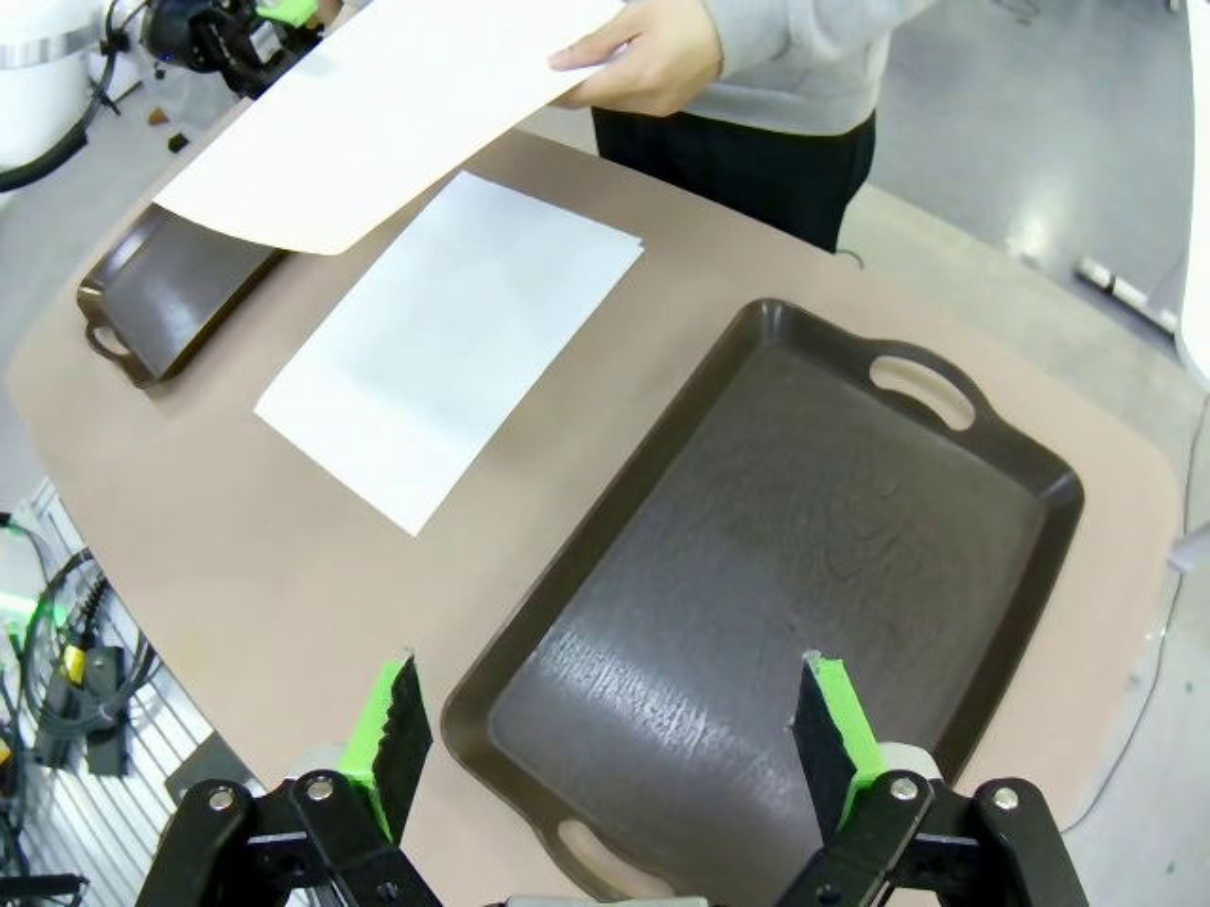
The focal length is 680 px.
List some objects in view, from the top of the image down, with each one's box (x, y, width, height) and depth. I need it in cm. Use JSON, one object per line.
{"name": "small brown tray", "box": [78, 206, 207, 181], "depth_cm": 62.2}
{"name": "small brown tray", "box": [442, 300, 641, 607], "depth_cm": 44.8}

